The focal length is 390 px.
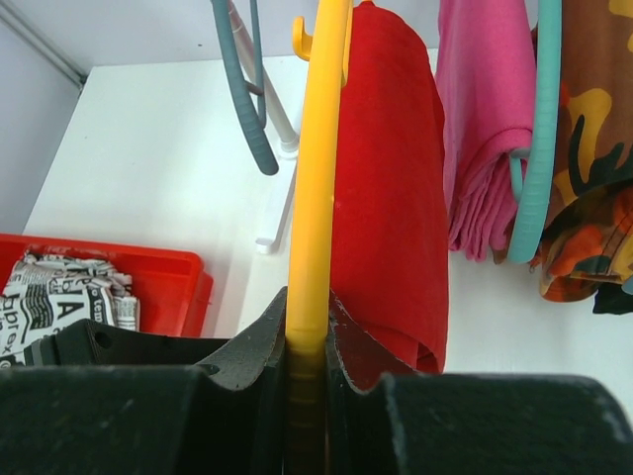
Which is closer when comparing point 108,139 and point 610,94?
point 610,94

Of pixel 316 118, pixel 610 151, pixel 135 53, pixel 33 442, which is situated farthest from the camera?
pixel 135 53

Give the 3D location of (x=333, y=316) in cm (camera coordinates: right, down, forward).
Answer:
(0.5, 2.1, 11.0)

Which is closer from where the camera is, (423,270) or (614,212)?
(423,270)

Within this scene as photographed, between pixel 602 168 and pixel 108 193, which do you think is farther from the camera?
pixel 108 193

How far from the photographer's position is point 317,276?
0.10 meters

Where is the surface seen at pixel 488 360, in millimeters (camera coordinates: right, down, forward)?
(214, 150, 481)

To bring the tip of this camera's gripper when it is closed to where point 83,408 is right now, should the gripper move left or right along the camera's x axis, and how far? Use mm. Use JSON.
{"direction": "left", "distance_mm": 16}

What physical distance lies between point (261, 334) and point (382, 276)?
4.27 inches

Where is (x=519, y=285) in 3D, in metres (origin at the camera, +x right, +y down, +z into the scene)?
(0.265, 0.058, 0.502)

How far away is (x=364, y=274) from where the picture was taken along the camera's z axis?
192 millimetres

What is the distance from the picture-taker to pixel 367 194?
208 millimetres

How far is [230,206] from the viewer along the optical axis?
646mm

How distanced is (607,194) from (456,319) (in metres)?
0.26

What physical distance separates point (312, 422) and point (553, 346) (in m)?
0.48

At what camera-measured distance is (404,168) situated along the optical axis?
0.22m

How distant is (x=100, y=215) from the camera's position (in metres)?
0.70

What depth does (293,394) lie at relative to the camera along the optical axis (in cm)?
9.7

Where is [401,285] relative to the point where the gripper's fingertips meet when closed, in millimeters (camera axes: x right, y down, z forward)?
(46, 2, 46)

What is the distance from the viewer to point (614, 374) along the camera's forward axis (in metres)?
0.45

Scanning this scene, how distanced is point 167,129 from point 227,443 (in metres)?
0.78

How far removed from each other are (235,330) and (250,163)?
28.1 cm

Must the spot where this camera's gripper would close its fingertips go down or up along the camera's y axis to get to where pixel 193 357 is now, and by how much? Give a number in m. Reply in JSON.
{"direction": "down", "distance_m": 0.036}

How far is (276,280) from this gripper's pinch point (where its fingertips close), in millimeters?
438

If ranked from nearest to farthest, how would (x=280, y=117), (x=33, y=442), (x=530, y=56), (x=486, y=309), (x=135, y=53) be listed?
(x=33, y=442) < (x=530, y=56) < (x=486, y=309) < (x=280, y=117) < (x=135, y=53)

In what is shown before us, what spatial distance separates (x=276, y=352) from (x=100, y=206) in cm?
74.3

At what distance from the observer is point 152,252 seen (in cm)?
55.7
